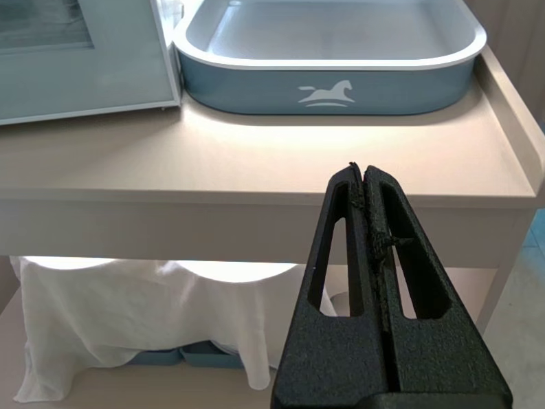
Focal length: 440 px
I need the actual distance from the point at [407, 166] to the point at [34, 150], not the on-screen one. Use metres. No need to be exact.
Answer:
0.35 m
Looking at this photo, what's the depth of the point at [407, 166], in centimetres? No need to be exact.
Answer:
39 cm
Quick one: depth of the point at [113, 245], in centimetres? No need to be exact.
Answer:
45 cm
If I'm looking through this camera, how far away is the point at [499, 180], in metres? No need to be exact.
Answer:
0.36 m
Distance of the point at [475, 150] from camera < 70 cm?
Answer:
yes
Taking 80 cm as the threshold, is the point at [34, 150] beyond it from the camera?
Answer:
no
